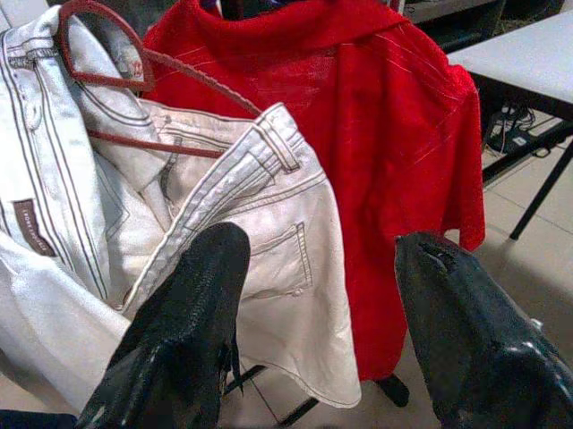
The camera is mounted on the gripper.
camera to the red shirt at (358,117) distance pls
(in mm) ~374 mm
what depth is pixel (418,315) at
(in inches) ~3.3 in
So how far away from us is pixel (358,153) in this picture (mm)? ~393 mm
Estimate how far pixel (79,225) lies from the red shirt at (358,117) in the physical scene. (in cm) ~27.4 cm
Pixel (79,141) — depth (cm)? ~28.0 cm
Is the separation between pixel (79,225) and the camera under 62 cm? yes
